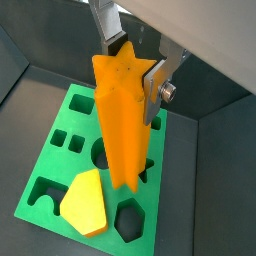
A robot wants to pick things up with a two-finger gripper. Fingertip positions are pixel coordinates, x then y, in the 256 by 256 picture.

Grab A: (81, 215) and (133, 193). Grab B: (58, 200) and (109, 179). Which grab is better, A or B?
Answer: B

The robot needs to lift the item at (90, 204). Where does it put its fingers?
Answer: [[65, 235], [108, 177]]

